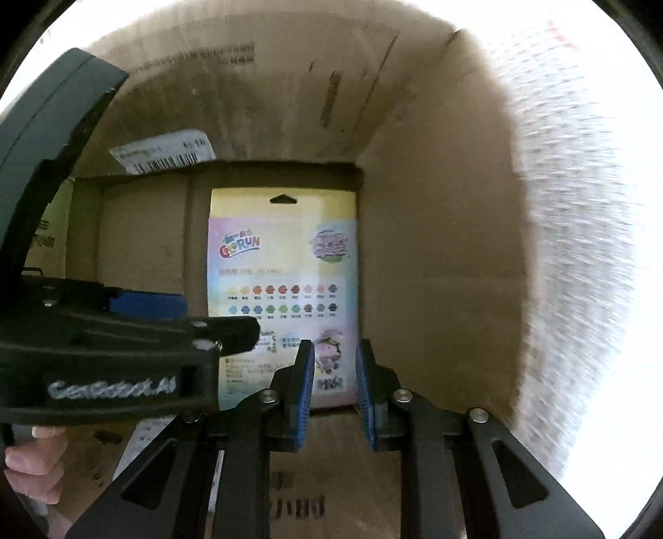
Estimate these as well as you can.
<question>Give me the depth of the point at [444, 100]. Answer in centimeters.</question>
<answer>11.6 centimeters</answer>
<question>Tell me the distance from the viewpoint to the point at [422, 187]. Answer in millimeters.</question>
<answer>143 millimeters</answer>
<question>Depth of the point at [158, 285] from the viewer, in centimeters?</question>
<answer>21.0 centimeters</answer>
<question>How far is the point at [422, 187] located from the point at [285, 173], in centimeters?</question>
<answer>13.2 centimeters</answer>
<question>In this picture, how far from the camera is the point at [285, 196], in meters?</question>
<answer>0.221 meters</answer>
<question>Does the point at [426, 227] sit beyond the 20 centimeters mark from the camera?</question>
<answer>no</answer>
